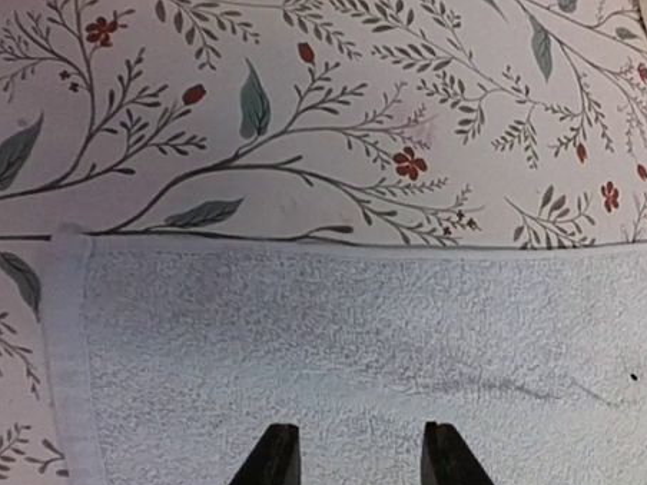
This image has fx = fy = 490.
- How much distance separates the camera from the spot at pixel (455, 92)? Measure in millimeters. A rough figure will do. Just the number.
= 212
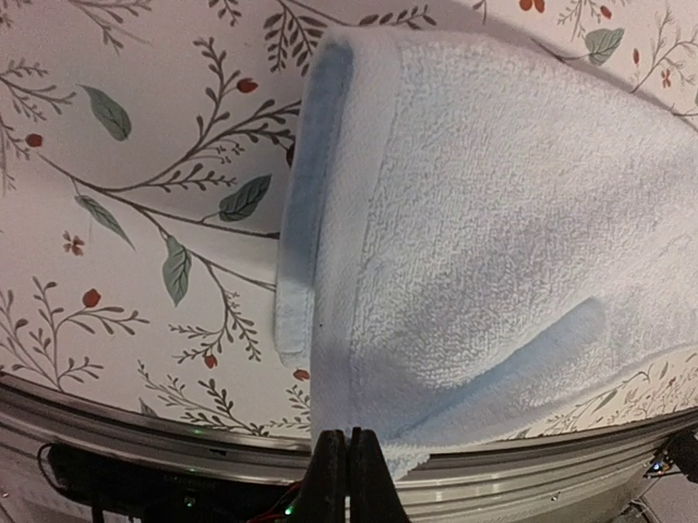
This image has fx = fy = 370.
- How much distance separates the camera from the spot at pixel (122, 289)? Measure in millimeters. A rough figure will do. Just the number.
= 136
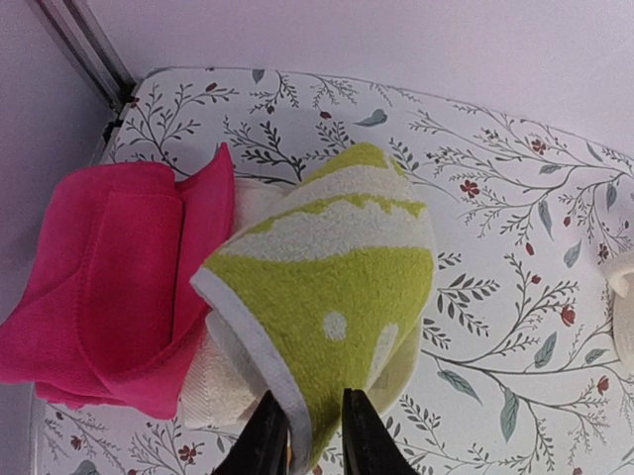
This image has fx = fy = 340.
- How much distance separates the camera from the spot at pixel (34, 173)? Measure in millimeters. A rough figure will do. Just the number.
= 221
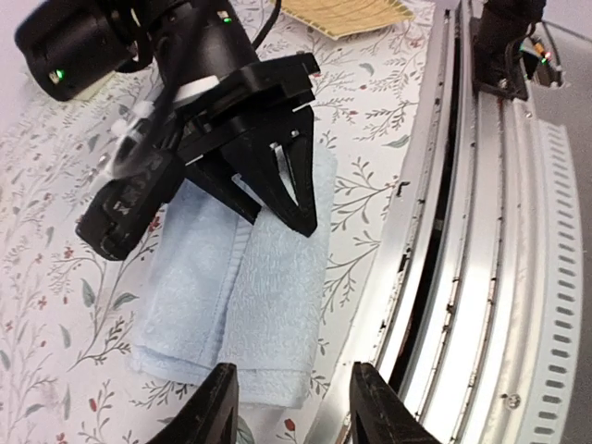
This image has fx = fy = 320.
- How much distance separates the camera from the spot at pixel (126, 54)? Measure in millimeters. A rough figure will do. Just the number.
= 153
